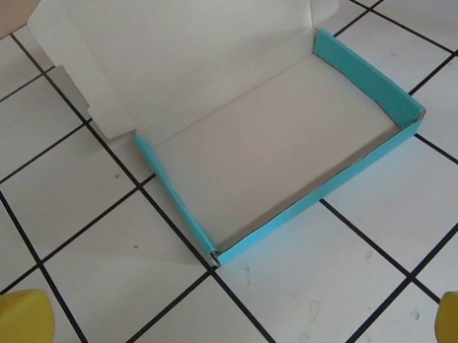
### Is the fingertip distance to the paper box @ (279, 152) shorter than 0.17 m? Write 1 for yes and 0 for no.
0

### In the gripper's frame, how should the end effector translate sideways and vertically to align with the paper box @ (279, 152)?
0.033 m to the right, then 0.064 m down

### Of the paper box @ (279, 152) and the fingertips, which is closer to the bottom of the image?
the fingertips

